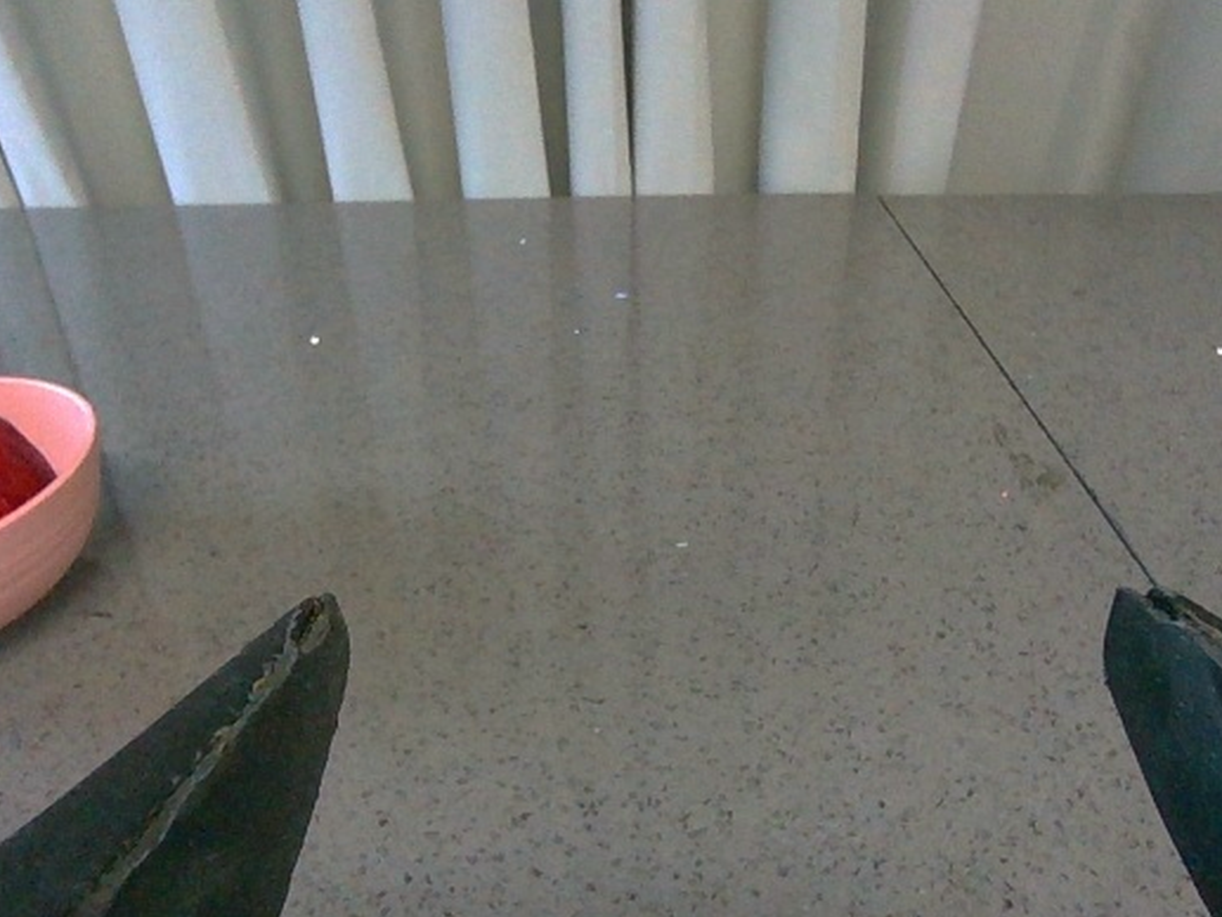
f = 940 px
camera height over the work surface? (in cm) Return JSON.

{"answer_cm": 22.8}

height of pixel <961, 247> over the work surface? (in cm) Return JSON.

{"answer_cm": 0.0}

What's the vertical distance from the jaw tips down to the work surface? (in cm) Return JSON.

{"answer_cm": 15.8}

